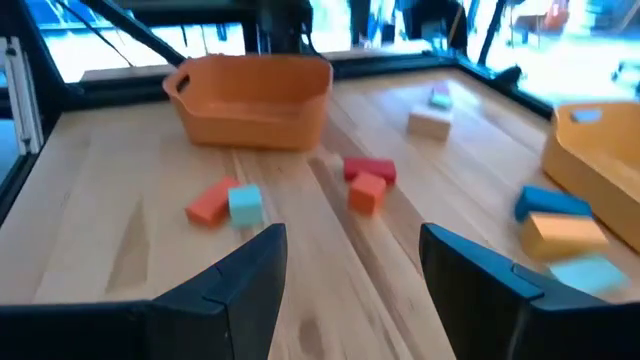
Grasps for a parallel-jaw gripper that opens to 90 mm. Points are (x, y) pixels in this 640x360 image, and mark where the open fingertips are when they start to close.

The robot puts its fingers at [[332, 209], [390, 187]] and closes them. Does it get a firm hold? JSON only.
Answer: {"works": true}

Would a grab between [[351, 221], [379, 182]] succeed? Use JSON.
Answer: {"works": true}

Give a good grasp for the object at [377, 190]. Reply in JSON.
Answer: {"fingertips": [[344, 192], [389, 209]]}

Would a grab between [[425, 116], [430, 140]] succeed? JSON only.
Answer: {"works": true}

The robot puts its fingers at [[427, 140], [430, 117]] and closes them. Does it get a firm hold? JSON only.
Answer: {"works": true}

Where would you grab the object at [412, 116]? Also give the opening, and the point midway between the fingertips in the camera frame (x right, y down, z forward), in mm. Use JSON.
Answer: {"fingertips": [[399, 125], [455, 135]], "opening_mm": 80, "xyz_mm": [148, -74, 476]}

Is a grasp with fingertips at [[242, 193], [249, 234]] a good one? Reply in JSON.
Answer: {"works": true}

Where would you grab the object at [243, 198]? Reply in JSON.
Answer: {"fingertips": [[221, 215], [272, 209]]}

